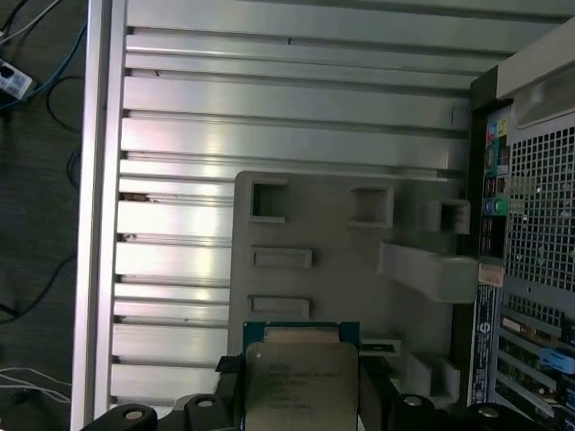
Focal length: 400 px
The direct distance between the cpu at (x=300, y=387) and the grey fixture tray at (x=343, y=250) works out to 24.2 centimetres.
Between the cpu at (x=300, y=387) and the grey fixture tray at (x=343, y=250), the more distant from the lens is the grey fixture tray.
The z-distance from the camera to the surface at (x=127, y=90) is 37.0 centimetres.
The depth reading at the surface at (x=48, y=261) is 115.0 centimetres.
